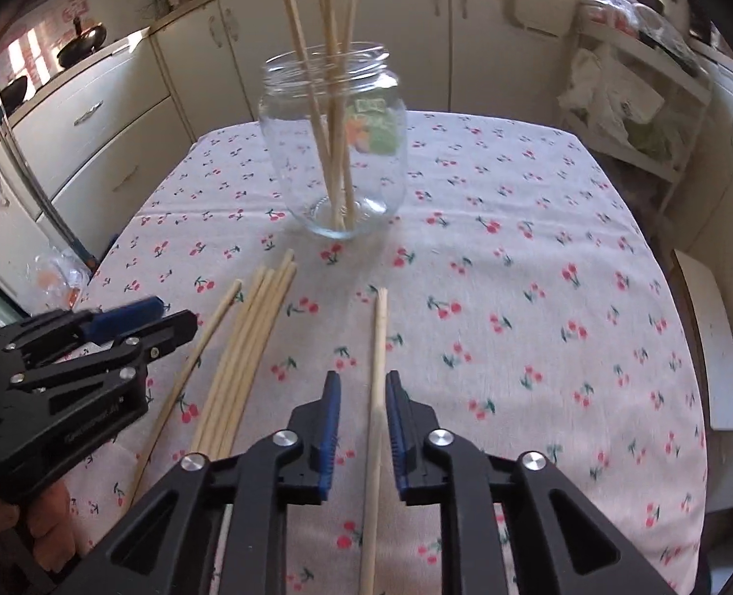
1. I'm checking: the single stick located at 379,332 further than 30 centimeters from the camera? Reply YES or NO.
NO
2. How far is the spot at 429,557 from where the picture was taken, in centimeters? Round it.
Approximately 9 centimeters
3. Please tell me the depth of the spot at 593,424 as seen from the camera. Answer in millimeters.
Approximately 110 millimeters
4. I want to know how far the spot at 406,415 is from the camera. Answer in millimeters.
Approximately 86 millimeters
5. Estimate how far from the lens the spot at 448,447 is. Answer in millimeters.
Approximately 70 millimeters
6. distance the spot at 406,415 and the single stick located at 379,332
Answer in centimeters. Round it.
Approximately 7 centimeters
